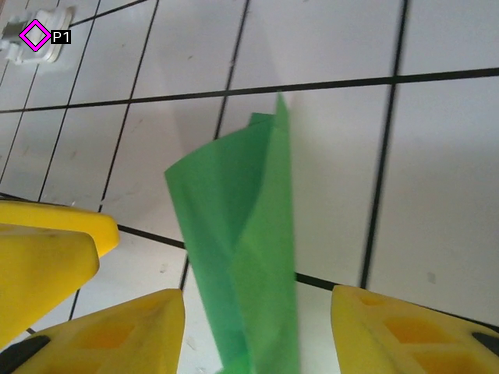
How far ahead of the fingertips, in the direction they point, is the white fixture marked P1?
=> 31 cm
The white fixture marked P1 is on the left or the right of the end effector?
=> Left
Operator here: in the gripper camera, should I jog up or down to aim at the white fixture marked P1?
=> Up
